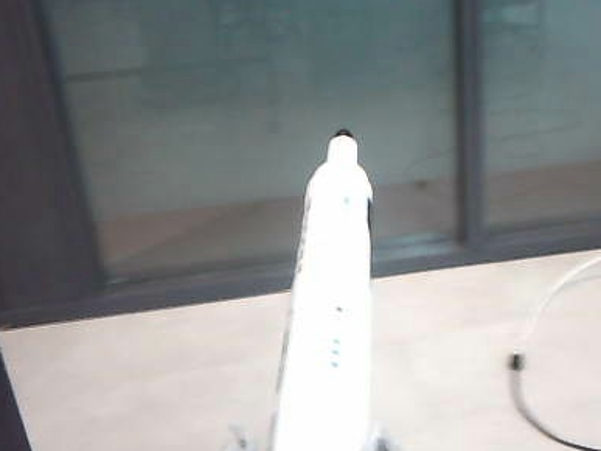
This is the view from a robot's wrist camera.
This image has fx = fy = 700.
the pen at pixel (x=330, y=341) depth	0.12 metres
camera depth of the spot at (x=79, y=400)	1.65 metres
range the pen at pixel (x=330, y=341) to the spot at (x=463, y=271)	1.89 metres
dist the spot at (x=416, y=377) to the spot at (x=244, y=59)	0.86 metres
